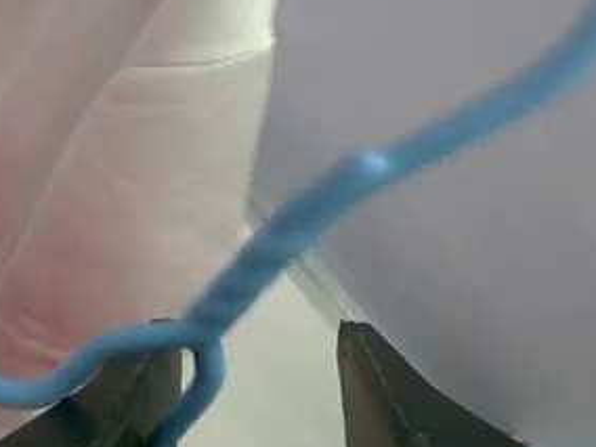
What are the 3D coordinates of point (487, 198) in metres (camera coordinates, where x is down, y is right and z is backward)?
(-0.019, 0.143, -0.622)

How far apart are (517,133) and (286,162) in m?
0.215

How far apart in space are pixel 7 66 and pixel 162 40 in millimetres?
103

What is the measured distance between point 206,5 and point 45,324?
14.0 centimetres

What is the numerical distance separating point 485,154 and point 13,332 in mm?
399

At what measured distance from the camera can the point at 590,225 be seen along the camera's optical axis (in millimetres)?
582

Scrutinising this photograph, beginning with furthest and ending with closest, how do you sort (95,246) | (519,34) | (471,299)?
(471,299), (519,34), (95,246)

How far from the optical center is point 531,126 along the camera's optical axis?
0.578 m

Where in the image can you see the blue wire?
[500,110]

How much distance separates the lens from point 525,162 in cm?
59.2

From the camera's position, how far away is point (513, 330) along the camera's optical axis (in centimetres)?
65.8

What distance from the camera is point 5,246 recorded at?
325 mm

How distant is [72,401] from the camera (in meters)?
0.103

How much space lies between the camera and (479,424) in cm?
9.8

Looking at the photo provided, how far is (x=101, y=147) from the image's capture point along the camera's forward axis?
255 millimetres

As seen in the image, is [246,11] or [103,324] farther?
[103,324]

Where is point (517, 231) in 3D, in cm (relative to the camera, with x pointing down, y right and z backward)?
(0.7, 16.4, -61.9)

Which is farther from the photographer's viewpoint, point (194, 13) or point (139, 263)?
point (139, 263)
